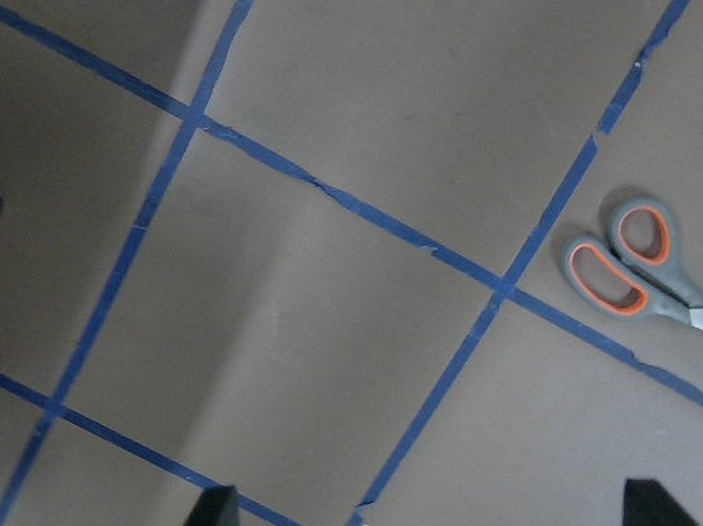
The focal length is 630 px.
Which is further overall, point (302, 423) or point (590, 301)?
point (302, 423)

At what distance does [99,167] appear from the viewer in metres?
0.394

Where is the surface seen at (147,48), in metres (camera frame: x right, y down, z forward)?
(-0.120, -0.126, 0.379)

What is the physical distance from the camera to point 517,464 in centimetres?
41.5

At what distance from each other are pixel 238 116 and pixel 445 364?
7.92 inches

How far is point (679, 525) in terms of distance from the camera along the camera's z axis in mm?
119

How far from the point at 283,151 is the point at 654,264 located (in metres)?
0.238

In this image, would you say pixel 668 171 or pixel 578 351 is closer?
pixel 668 171

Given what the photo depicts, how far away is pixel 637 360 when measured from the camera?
0.395m

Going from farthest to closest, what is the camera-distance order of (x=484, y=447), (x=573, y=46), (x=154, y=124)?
1. (x=484, y=447)
2. (x=154, y=124)
3. (x=573, y=46)

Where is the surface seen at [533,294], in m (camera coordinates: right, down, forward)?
(0.114, 0.020, 0.392)

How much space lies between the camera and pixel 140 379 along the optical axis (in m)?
0.420

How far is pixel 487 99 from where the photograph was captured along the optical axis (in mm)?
372

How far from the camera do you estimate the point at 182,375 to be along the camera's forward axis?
0.417m

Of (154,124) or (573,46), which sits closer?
(573,46)

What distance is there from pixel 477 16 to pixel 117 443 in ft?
1.166

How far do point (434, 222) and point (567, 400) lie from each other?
14.6 cm

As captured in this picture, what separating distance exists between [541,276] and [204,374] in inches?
8.87

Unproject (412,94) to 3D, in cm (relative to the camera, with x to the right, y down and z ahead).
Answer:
(3.6, -10.0, 37.4)

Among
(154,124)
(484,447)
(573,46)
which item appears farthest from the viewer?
(484,447)

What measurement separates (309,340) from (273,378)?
0.115ft

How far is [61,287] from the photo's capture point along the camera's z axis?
41.1 cm

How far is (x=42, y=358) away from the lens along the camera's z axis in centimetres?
42.1
